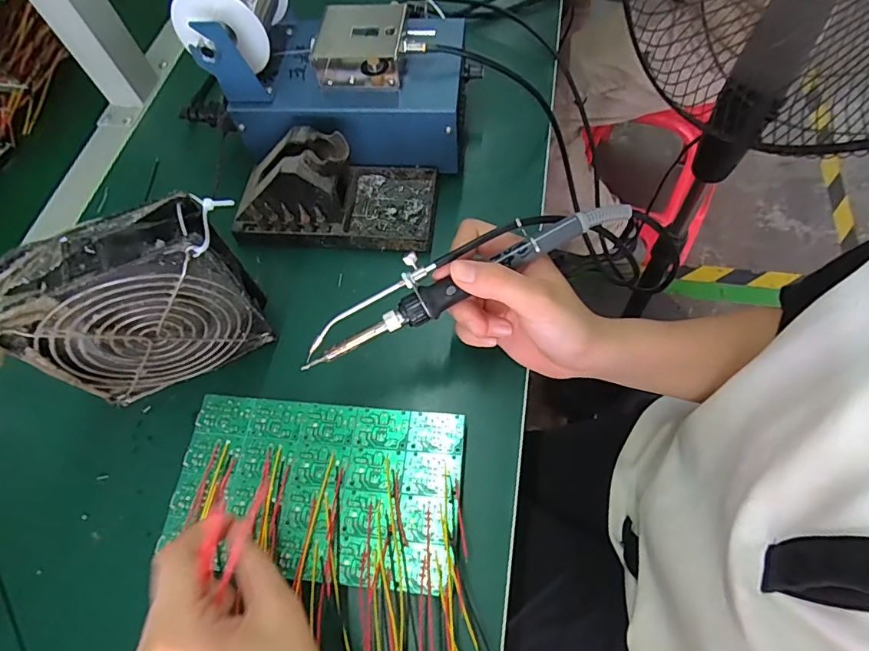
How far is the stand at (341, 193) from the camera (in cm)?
37.8
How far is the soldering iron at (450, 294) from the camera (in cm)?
28.5
